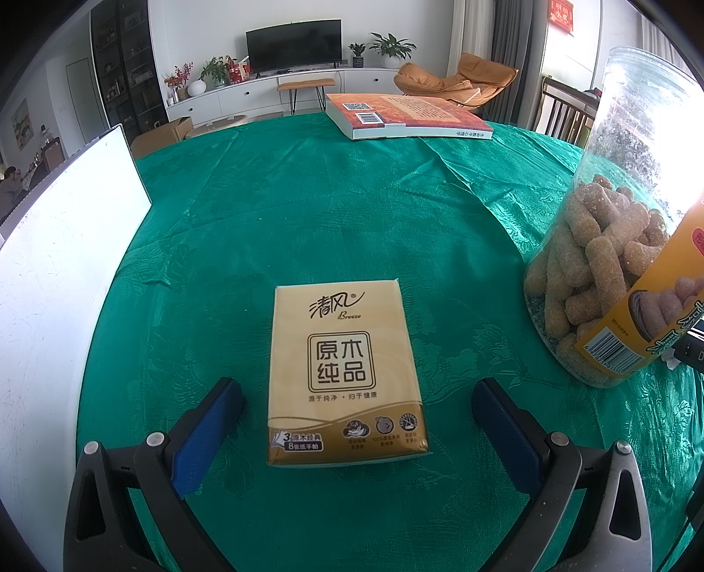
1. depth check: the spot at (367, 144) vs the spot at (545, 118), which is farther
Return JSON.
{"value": "spot at (545, 118)"}
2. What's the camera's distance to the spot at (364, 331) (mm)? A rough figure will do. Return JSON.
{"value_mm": 101}
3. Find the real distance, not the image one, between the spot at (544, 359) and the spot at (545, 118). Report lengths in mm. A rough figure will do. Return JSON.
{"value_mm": 2608}
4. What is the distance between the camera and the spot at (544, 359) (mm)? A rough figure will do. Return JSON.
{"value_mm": 115}
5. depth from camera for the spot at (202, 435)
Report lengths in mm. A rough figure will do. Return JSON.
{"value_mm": 71}
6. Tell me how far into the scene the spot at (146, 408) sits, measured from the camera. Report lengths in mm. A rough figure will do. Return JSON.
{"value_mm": 99}
